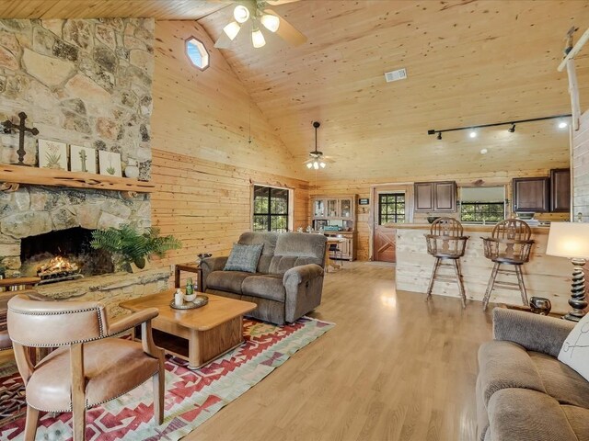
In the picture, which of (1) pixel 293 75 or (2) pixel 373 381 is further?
(1) pixel 293 75

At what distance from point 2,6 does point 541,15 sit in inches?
222

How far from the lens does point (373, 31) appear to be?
4.10m

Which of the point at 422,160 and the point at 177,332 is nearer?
the point at 177,332

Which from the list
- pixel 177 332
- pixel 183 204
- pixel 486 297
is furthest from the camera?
pixel 183 204

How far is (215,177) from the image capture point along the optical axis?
5621mm

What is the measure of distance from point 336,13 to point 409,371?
14.0 ft

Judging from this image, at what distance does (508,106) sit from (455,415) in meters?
4.97

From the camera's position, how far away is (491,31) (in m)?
3.80

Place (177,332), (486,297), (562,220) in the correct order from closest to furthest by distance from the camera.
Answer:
(177,332) → (486,297) → (562,220)

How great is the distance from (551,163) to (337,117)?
14.4ft

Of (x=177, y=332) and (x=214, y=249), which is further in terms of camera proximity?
(x=214, y=249)

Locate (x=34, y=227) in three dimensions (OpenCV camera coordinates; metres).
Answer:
(-2.78, 0.07, 3.16)

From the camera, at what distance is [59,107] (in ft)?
10.9

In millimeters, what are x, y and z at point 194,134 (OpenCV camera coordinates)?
(-1715, -1478, 5086)

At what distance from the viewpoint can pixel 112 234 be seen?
145 inches

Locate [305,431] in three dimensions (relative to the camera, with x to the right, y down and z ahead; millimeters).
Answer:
(62, 1242, 1740)

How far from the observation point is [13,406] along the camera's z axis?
75.7 inches

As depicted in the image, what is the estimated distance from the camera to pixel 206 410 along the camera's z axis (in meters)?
1.91

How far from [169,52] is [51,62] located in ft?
5.27

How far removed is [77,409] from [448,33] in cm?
521

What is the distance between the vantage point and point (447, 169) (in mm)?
6922

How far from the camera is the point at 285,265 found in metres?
3.90
